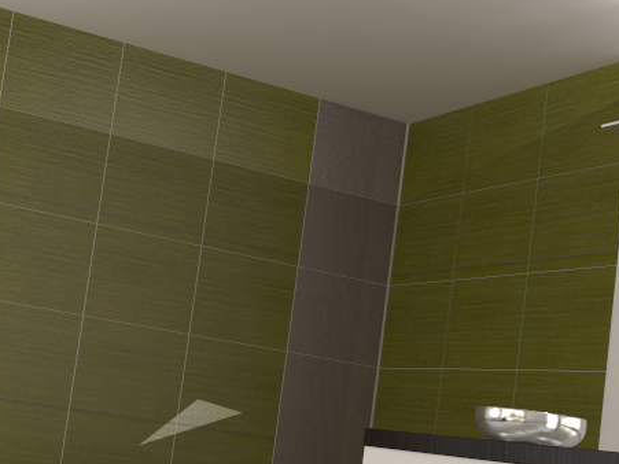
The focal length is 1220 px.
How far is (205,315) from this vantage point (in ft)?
18.4

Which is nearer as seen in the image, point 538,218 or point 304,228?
point 538,218

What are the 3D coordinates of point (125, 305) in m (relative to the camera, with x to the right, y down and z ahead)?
(-0.83, 0.33, 5.42)

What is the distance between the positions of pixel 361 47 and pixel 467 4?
2.32 feet

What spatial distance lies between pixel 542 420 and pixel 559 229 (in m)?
1.89

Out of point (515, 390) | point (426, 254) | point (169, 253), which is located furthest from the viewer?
point (426, 254)

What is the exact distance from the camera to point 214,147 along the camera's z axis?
572 centimetres

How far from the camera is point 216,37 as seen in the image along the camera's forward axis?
209 inches

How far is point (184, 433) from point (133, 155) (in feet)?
4.22

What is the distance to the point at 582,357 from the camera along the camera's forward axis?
15.9 ft

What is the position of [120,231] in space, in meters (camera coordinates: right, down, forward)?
(-0.85, 0.00, 5.44)

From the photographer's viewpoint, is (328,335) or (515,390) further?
(328,335)

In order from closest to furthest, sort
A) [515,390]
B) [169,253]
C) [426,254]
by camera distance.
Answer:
[515,390] → [169,253] → [426,254]

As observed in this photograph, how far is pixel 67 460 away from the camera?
522 cm

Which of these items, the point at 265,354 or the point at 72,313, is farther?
the point at 265,354

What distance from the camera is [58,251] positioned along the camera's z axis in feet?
17.3

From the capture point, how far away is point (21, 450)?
16.8ft

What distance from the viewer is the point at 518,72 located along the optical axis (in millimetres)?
5302

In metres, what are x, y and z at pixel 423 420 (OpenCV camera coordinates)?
(0.53, 0.88, 5.67)

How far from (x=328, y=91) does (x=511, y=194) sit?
104 cm

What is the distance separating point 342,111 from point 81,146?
139 centimetres

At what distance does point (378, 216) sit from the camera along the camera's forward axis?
615 centimetres

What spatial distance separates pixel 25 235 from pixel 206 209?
89 cm
